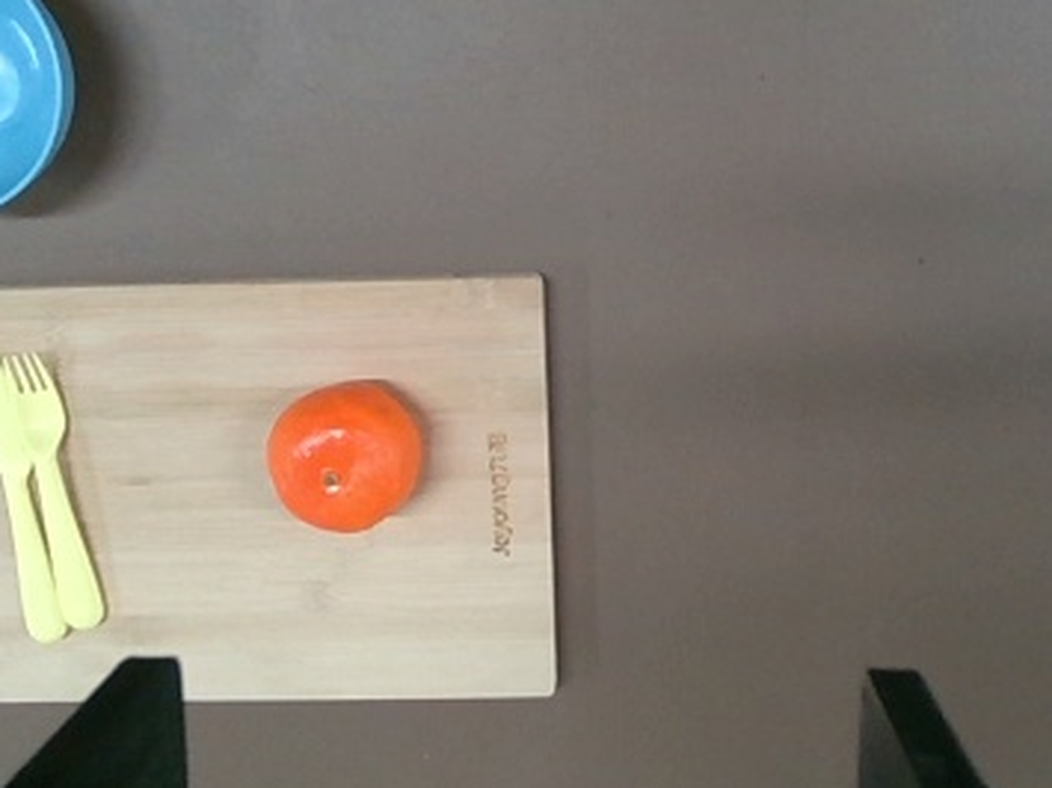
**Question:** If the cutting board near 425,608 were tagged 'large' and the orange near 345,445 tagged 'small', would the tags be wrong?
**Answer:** No.

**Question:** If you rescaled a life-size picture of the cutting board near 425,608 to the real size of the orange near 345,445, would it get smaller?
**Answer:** Yes.

